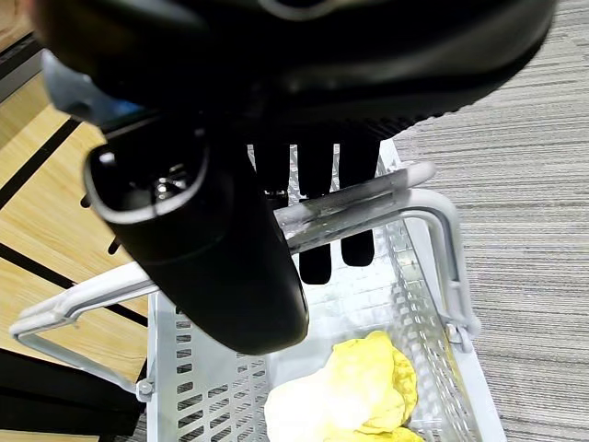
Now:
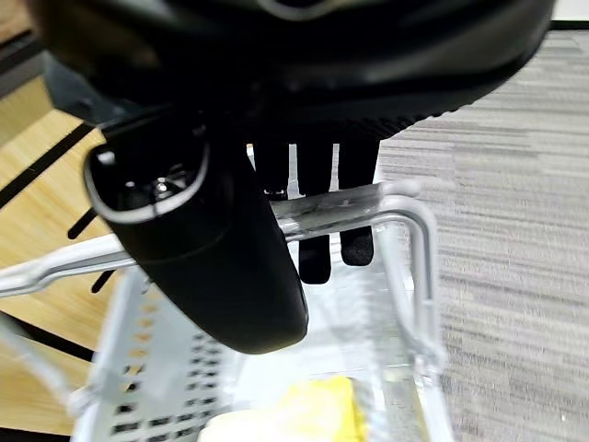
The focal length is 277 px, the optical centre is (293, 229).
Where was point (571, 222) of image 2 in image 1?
[520, 142]
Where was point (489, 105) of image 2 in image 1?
hidden
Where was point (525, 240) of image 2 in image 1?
[479, 165]
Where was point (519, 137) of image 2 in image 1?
hidden
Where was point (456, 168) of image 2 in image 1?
hidden
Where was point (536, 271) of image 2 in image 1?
[490, 187]
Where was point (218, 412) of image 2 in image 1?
hidden
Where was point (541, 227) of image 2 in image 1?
[493, 151]
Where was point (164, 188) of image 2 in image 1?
on the gripper
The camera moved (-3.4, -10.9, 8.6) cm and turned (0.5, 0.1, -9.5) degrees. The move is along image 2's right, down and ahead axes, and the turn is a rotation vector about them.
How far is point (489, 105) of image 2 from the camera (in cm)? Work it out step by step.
Same point in image 1: hidden, so can't triangulate
Depth by eye ≈ 103.8 cm
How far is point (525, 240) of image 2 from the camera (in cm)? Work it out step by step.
Same point in image 1: (479, 165)
Lens distortion: small
Corrected for the turn = (479, 165) rotated by (-0.5, -0.1, 9.5) degrees = (486, 199)
Disparity in y = 199 - 240 = -41 px
Pixels from centre = 199 - 229 = -30 px
Depth = (focal length * move down - pixels from centre * move ahead) / disparity = (277 * (-10.9) - (-30) * 8.6) / (-41) = (-3019.3 - (-258)) / (-41) = -2761.3 / (-41) = 67.3 cm
